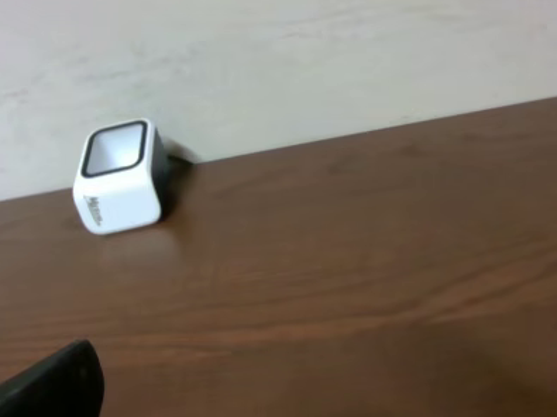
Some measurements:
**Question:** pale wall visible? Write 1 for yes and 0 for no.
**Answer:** 1

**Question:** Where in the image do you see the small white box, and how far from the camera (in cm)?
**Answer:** (121, 178), 49 centimetres

